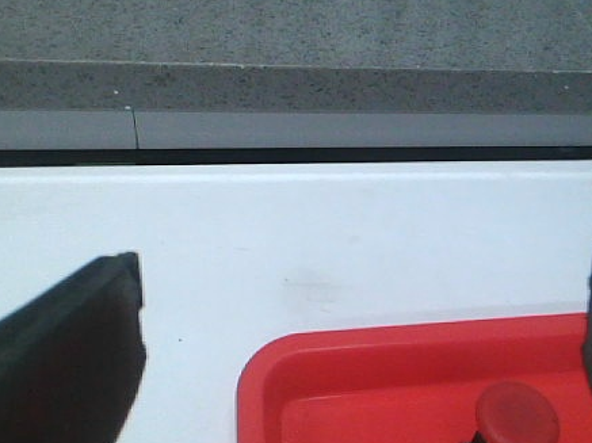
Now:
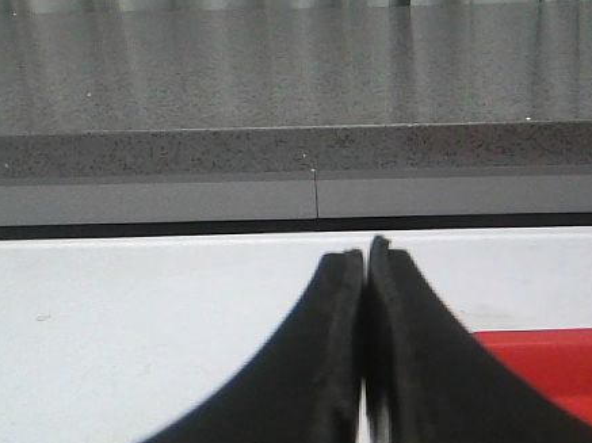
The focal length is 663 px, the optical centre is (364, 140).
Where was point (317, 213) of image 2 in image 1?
[140, 145]
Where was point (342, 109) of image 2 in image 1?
[164, 29]
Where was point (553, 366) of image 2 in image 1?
[364, 371]
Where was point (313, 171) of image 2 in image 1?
[129, 108]
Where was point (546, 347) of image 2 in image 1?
[359, 355]
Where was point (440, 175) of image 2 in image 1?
[276, 114]
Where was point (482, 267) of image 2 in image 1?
[313, 221]
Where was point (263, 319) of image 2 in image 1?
hidden
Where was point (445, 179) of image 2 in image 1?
[280, 118]
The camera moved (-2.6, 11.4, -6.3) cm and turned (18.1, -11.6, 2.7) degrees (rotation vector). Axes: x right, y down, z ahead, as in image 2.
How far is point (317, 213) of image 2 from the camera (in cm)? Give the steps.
In image 1: (140, 145)
Lens distortion: small
With the camera's turn undone = (140, 145) rotated by (-18.1, 11.6, -2.7) degrees = (280, 365)
Parallax in y = 365 − 213 = 152 px
Pixels from centre = 365 − 140 = 225 px
Depth = (focal length × move down − pixels from centre × move ahead) / parallax = (663 × 11.4 − 225 × (-6.3)) / 152 = (7558.2 − (-1417.5)) / 152 = 8975.7 / 152 = 59.1 cm
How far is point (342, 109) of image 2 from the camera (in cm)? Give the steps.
In image 1: (164, 29)
Lens distortion: small
With the camera's turn undone = (164, 29) rotated by (-18.1, 11.6, -2.7) degrees = (305, 247)
Parallax in y = 247 − 109 = 138 px
Pixels from centre = 247 − 140 = 107 px
Depth = (focal length × move down − pixels from centre × move ahead) / parallax = (663 × 11.4 − 107 × (-6.3)) / 138 = (7558.2 − (-674.1)) / 138 = 8232.3 / 138 = 59.7 cm
